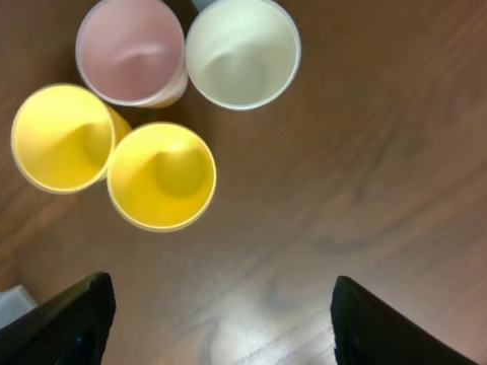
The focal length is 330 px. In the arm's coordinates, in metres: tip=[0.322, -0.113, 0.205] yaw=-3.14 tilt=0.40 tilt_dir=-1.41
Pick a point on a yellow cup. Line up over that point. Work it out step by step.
Yellow cup: pixel (69, 131)
Spot straight below the gripper: (234, 210)
Offset right in the image ≈ -0.147 m
Offset up in the image ≈ 0.072 m
Image right, in the arm's axes = (cos(yaw), sin(yaw)) = (cos(-3.14), sin(-3.14)) = (-1.000, -0.002)
Image up, in the arm's axes = (-sin(yaw), cos(yaw)) = (0.002, -1.000)
Move = offset right × image right + offset up × image up = -0.147 × (-1.000, -0.002) + 0.072 × (0.002, -1.000) = (0.147, -0.072) m
Goal = tip + move = (0.322, -0.113) + (0.147, -0.072) = (0.469, -0.185) m
Length of the move = √(0.147² + (-0.072)²) = 0.164 m
Lined up before moving (within 0.02 m)? 0.164 ≥ 0.02, so no
